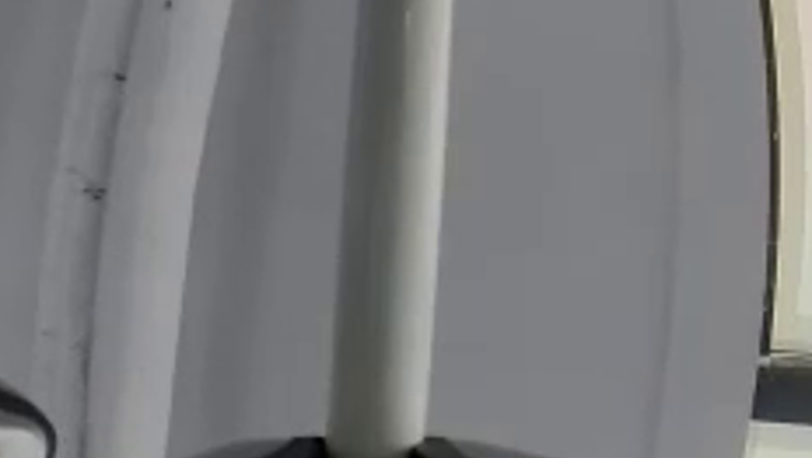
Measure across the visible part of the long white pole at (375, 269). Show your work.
Actual span ~ 1.9 cm
Edge pixels: (340, 268), (434, 272)
Apparent span = sqrt((434 - 340)**2 + (272 - 268)**2) = 94 px
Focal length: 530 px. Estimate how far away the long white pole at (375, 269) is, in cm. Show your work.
Depth = focal length * actual span / apparent span = 530 * 1.9 / 94 = 10.7 cm
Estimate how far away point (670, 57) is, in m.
0.536
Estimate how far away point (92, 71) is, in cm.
65.9
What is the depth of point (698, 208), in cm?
49.8
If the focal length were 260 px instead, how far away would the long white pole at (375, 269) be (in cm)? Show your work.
Depth = focal length * actual span / apparent span = 260 * 1.9 / 94 = 5.3 cm
